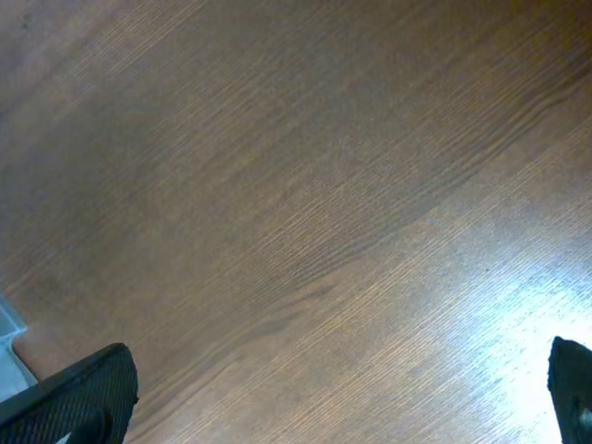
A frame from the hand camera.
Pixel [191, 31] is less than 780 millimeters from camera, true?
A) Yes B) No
A

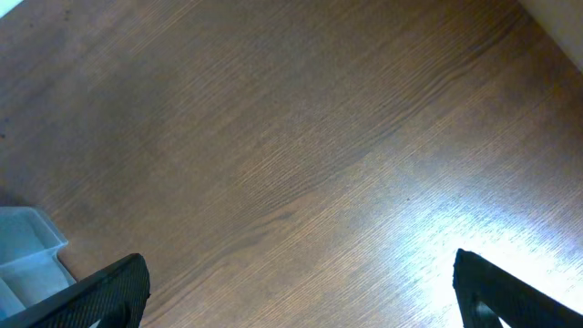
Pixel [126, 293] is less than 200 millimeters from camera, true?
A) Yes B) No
A

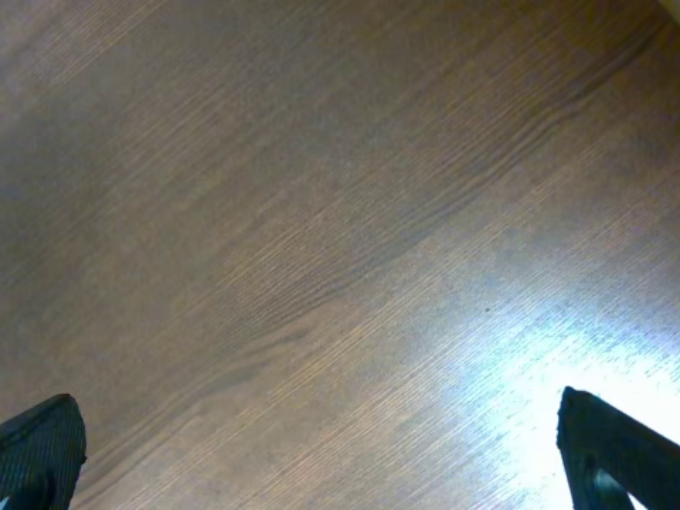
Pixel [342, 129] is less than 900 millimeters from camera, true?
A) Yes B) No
A

